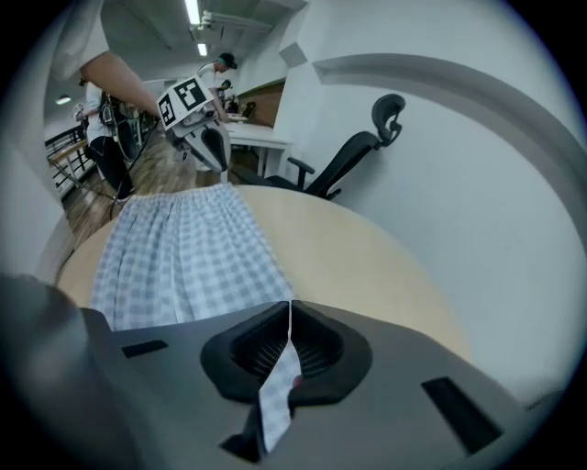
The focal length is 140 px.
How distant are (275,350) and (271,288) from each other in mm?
112

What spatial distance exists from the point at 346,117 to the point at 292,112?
56.6cm

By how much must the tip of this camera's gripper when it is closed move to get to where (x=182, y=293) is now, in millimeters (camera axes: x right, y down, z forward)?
(-136, 27, 41)

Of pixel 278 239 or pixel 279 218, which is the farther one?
pixel 279 218

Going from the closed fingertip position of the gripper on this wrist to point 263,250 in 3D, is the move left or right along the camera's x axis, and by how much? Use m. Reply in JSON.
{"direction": "left", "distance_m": 0.042}

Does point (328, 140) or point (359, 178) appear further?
point (328, 140)

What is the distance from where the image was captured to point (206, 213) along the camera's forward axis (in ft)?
0.849

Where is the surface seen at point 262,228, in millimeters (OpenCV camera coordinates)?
(-58, -10, 274)

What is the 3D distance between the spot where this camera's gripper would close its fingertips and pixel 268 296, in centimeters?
8.6

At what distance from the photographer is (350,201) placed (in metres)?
0.870

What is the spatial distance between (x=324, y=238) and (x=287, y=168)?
1166 millimetres

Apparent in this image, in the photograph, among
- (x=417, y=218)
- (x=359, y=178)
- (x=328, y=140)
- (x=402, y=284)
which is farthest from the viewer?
(x=328, y=140)

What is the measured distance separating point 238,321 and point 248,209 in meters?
0.264

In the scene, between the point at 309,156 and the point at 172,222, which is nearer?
the point at 172,222

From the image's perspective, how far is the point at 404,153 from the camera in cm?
53.2

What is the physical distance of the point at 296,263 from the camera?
234 mm

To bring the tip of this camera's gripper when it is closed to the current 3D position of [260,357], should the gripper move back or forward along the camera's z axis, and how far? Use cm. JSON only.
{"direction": "back", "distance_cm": 4.2}

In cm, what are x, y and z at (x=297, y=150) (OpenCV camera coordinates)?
(5.4, -78.1, 120.1)

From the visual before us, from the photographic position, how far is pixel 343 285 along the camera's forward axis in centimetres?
22.5

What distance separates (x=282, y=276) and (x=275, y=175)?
1083mm

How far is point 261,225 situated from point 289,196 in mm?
151

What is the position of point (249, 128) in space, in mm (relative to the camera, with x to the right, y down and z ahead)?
(-412, -1008, 1124)

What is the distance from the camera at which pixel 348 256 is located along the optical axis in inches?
11.05

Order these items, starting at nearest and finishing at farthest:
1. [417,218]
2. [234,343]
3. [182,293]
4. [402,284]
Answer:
[234,343], [182,293], [402,284], [417,218]

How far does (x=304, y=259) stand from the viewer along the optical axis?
0.804ft

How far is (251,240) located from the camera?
243mm

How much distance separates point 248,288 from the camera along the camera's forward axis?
0.596ft
